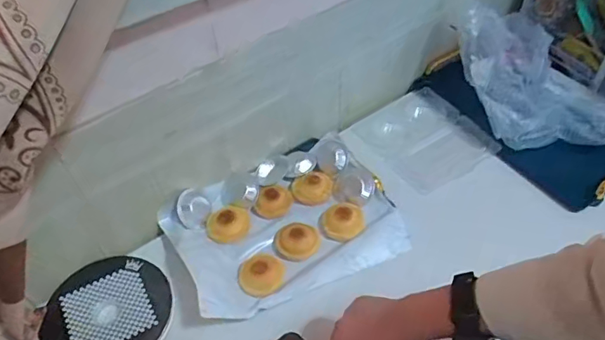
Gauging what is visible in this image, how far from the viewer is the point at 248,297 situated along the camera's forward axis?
0.683 m

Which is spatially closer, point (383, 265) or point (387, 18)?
point (383, 265)

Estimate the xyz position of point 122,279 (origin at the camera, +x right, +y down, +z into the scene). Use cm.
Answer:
(-26.5, 16.2, 72.3)

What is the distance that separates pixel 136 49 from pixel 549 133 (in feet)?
2.141

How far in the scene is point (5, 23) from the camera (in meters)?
0.409

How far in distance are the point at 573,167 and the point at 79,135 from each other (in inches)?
30.12

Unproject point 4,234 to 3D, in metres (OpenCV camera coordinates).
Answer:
(-0.331, 0.072, 0.550)

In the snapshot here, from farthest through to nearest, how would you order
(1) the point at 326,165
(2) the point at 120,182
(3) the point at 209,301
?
(1) the point at 326,165 → (2) the point at 120,182 → (3) the point at 209,301

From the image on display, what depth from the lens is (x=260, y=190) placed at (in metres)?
0.802

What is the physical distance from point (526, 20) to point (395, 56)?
0.919 ft

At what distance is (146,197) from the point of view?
747mm

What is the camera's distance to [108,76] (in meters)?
0.619

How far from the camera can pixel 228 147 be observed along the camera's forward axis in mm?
793

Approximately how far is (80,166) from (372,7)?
499 mm

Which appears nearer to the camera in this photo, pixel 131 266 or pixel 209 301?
pixel 209 301

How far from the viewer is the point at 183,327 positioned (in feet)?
2.213

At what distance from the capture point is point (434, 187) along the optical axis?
0.812 m

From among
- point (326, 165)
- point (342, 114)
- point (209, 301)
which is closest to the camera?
point (209, 301)

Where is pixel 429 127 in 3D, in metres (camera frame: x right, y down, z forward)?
(0.235, -0.078, 0.907)

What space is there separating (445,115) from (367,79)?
0.161m

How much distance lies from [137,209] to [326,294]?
31.1 centimetres

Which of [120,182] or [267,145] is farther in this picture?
[267,145]

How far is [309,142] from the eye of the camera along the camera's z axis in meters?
0.891
